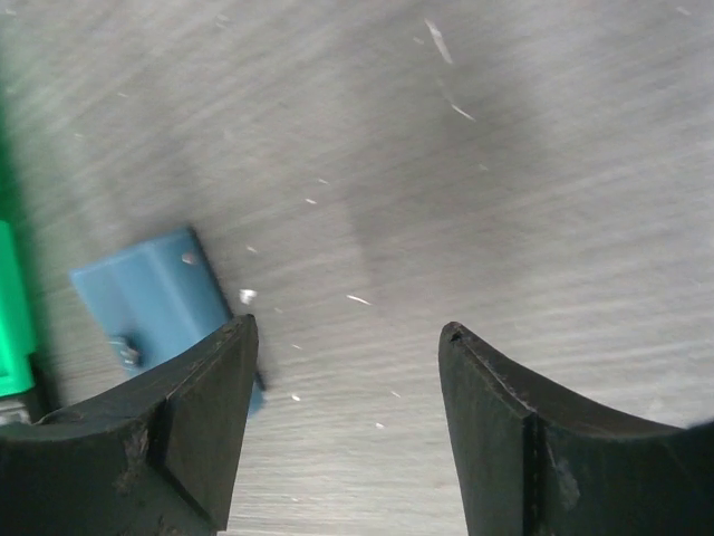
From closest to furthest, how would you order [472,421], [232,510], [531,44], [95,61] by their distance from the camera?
[472,421] < [531,44] < [95,61] < [232,510]

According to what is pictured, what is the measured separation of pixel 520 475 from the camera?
0.257 ft

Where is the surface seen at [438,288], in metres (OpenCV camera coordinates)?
(0.036, 0.009, 0.209)

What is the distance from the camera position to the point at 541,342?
198 mm

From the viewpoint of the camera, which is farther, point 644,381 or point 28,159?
point 28,159

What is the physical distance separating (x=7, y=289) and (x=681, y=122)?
14.50 inches

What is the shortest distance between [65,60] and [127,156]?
0.059 m

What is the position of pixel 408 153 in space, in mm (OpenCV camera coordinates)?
(21, -46, 196)

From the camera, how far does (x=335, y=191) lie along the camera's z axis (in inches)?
8.44

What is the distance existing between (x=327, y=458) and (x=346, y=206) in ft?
0.483

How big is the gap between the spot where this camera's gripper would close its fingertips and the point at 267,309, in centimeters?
11.3

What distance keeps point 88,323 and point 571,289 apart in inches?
11.69

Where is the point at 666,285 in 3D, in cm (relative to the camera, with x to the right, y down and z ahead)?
(11.2, 0.6, 17.3)

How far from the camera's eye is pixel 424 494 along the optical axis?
0.824 ft

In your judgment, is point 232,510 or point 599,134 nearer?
point 599,134

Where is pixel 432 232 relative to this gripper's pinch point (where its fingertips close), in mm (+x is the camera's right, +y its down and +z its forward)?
(35, -35, 53)

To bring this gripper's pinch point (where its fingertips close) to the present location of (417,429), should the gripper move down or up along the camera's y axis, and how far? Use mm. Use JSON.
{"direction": "down", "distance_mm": 60}

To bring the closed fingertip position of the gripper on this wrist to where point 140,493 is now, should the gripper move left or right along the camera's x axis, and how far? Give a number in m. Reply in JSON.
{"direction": "left", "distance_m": 0.029}

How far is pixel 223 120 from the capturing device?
22.6 cm

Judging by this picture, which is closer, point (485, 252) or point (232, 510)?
point (485, 252)

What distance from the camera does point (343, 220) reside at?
218mm

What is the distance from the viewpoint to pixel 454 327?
14.0 centimetres

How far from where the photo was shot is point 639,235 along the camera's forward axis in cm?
17.1

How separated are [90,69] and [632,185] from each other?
25.7 cm

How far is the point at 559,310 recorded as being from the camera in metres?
0.191

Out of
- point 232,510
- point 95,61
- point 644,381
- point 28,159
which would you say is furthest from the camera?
point 232,510

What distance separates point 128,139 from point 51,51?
0.063 metres
